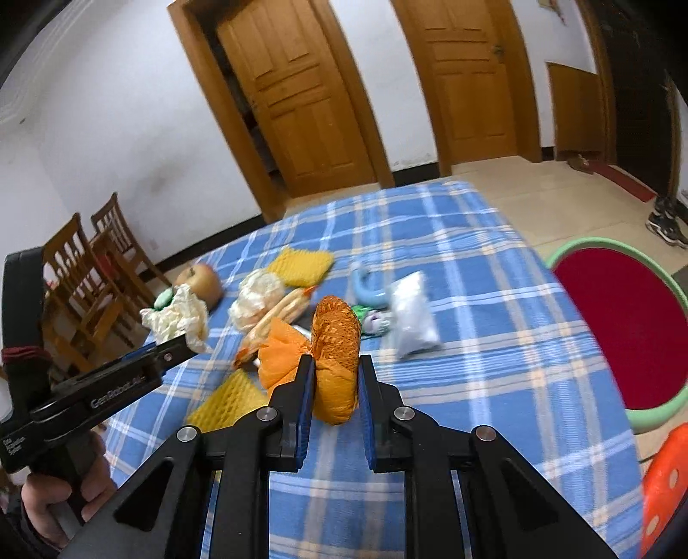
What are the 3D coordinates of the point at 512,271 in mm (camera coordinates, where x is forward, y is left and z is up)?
(216, -168, 22)

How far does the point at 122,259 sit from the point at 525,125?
3083 mm

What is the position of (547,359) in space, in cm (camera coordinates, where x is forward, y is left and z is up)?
(14.6, -15.3, -4.8)

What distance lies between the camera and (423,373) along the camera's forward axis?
18.0 centimetres

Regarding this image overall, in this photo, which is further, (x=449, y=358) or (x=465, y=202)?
(x=465, y=202)

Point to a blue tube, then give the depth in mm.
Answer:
(366, 290), 241 mm

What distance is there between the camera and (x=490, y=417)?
0.455ft

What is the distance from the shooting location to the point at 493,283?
21.6 centimetres

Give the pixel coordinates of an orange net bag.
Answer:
(336, 344)

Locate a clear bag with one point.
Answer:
[413, 318]

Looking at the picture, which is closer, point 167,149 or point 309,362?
point 309,362

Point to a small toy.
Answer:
[370,320]

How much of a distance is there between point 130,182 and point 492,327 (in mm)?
2441

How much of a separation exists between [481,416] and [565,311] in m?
0.121

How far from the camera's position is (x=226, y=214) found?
1.853 meters

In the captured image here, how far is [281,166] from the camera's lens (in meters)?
2.039

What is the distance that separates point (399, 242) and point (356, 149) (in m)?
1.776

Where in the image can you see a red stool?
(619, 327)

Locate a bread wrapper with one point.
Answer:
(280,314)

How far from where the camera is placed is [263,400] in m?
0.188

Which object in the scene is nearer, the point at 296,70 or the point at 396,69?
the point at 396,69

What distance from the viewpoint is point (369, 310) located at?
22.2cm

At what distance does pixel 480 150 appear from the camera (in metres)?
1.702
